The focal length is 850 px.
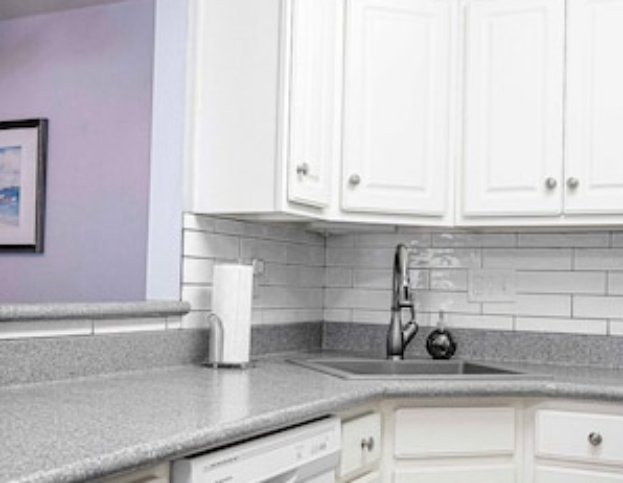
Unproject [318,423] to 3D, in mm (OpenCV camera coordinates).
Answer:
(16, 414, 1905)

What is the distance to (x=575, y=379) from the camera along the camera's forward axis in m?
2.45

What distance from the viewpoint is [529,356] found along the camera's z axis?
9.78 feet

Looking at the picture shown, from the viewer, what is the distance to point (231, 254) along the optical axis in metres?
2.82

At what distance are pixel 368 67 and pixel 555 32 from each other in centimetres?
59

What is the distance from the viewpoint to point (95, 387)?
1.99 metres

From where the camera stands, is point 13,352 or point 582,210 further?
point 582,210

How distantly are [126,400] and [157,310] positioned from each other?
0.61 meters

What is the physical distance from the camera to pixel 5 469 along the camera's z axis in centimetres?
111

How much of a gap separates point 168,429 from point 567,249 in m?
1.93

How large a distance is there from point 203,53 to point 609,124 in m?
1.28

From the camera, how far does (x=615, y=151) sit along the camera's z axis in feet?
8.72

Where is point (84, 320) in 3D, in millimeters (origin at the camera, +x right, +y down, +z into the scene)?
(-589, 207, 2172)

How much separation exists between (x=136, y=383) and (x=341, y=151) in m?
1.08

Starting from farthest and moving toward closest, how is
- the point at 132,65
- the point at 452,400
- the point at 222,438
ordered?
the point at 132,65
the point at 452,400
the point at 222,438

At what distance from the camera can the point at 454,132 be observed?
9.45ft

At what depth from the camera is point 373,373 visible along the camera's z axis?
2914 mm

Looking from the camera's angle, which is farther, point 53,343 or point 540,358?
point 540,358

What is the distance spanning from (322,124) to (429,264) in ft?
2.58

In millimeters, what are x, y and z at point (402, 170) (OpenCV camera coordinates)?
(298, -231, 2820)

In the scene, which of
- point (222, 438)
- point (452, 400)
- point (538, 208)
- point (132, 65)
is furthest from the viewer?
point (132, 65)

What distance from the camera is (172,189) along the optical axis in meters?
2.59
